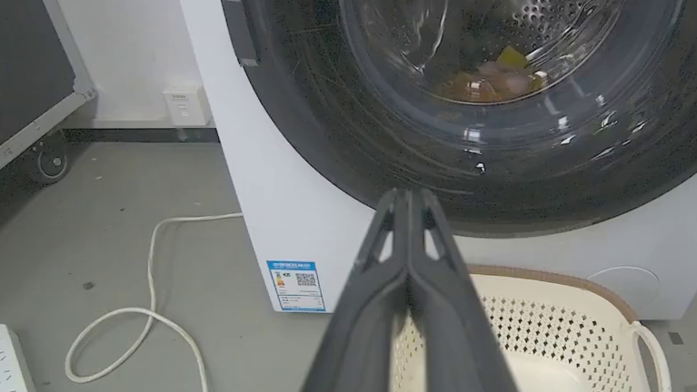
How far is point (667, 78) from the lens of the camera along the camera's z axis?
1.168ft

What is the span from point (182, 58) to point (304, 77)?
794 mm

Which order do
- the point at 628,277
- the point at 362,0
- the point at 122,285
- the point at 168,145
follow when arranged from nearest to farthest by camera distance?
the point at 362,0
the point at 628,277
the point at 122,285
the point at 168,145

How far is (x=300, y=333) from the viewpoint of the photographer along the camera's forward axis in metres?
0.716

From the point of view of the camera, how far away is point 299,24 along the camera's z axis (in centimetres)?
40.8

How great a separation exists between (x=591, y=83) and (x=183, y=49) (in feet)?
3.114

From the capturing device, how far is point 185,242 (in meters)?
0.931

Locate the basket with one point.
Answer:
(644, 349)

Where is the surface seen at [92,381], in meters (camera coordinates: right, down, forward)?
(-0.372, 0.272, 0.709)

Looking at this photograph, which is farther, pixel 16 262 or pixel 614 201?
pixel 16 262

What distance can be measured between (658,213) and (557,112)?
18.7 centimetres

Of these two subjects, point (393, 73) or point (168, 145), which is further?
point (168, 145)

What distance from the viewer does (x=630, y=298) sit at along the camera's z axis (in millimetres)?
576

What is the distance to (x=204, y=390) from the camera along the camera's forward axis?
0.663 metres

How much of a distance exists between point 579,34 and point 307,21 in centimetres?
26.5

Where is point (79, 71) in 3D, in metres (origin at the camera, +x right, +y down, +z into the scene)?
(-0.654, -0.307, 1.161)

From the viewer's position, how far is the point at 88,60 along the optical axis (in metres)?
1.159

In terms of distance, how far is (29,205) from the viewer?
1116 millimetres
